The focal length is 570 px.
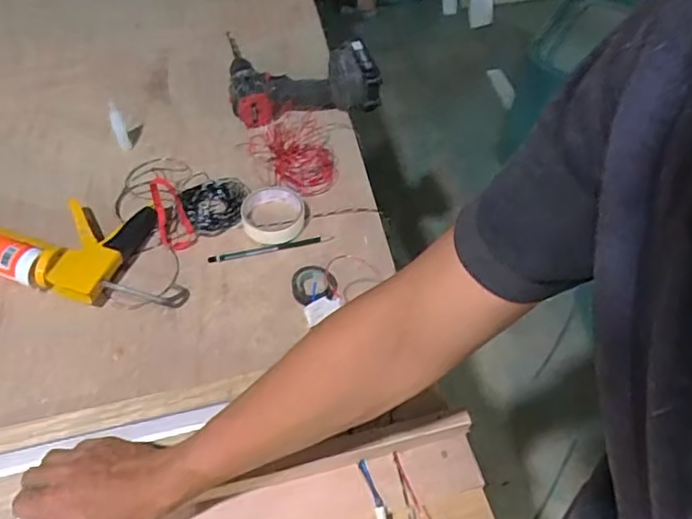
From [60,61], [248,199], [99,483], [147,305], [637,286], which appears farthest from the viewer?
[60,61]

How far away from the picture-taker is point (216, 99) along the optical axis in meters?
0.95

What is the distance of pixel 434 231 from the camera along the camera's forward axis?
2.02 m

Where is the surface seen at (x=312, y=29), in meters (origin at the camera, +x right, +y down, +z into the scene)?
(-0.069, -0.456, 1.127)

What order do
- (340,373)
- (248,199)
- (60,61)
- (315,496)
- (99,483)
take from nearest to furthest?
(340,373), (99,483), (315,496), (248,199), (60,61)

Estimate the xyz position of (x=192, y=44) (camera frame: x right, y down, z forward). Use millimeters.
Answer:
(-288, -402, 1050)

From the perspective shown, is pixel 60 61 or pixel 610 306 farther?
pixel 60 61

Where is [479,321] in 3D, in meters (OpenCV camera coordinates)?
(0.080, 0.038, 0.354)

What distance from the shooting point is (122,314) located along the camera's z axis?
710 millimetres

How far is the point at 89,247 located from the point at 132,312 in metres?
0.10

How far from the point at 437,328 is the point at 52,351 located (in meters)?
0.53

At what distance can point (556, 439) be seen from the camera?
1520 mm

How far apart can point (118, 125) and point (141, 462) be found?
57.8 centimetres

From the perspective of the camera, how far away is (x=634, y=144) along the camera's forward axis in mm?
262

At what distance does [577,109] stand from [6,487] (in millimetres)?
598

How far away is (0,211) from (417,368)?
67.4 centimetres

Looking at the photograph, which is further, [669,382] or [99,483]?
[99,483]

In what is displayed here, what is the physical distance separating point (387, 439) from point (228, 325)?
0.25 m

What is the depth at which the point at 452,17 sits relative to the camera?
251.8 cm

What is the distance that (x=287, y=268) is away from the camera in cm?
75.1

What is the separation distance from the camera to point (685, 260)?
23.5 centimetres

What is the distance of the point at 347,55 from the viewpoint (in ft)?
2.93

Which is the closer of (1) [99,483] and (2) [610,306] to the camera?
(2) [610,306]
